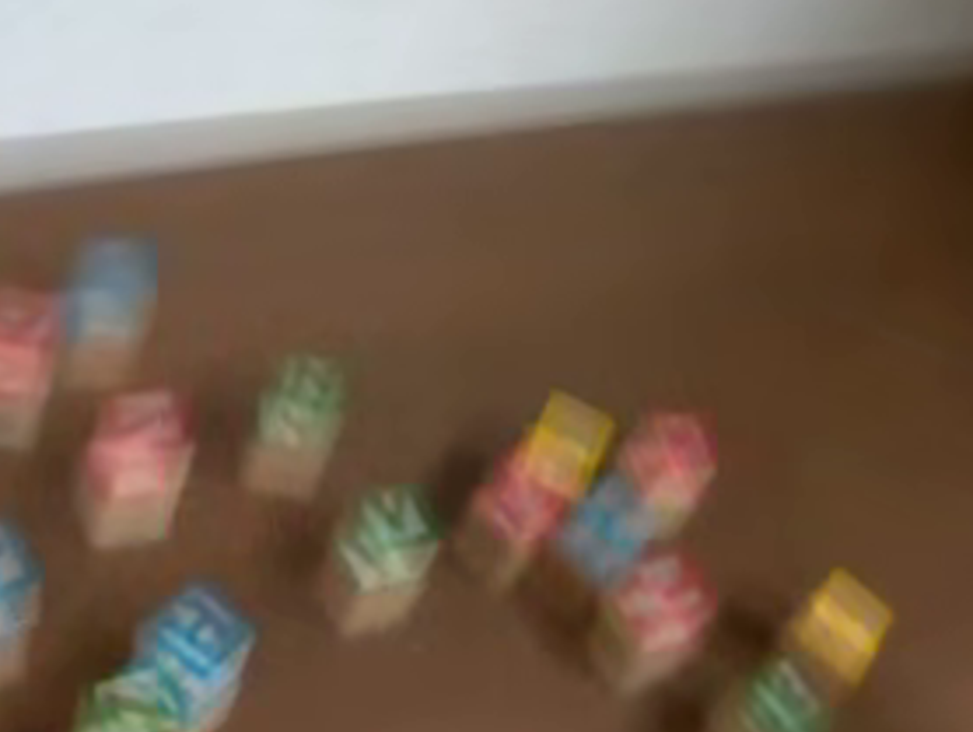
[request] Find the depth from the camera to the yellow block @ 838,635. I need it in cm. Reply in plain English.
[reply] The distance between the lens and the yellow block @ 838,635 is 47.8 cm.
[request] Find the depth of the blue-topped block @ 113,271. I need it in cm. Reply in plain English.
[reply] The distance between the lens and the blue-topped block @ 113,271 is 49.3 cm.
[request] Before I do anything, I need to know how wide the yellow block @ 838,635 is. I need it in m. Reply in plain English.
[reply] From the image, the width of the yellow block @ 838,635 is estimated at 0.036 m.
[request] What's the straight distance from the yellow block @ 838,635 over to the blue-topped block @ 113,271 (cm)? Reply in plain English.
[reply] The distance separating the yellow block @ 838,635 and the blue-topped block @ 113,271 is roughly 34.6 cm.
